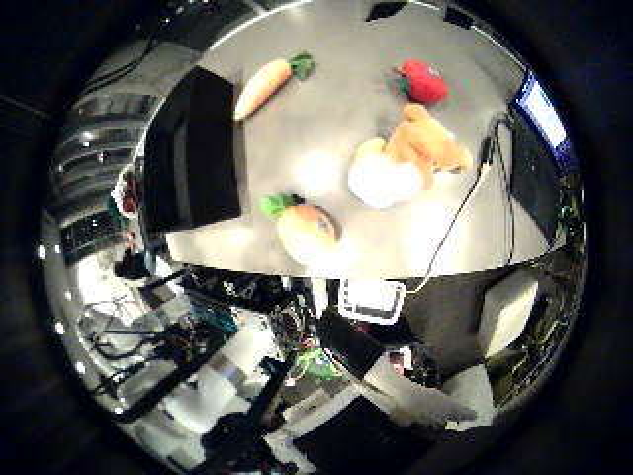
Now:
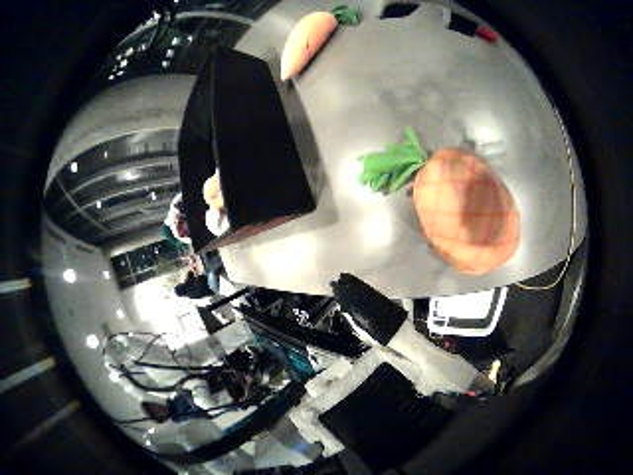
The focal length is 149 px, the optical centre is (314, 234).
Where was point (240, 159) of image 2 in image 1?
[198, 187]
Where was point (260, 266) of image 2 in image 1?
[200, 248]
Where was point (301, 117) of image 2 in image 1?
[242, 151]
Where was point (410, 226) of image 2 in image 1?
hidden
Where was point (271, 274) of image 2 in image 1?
[209, 255]
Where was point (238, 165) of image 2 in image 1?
[197, 191]
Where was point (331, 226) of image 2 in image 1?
[249, 228]
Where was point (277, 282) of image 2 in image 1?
[213, 261]
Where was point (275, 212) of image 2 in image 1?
[215, 219]
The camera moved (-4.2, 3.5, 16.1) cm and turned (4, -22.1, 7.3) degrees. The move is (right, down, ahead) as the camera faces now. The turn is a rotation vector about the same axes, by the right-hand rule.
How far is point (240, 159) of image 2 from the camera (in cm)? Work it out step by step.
In image 1: (198, 187)
Lens distortion: too large to triangulate
Depth ≈ 14.3 cm
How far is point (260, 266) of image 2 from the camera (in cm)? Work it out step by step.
In image 1: (200, 248)
Lens distortion: too large to triangulate
Depth ≈ 40.2 cm
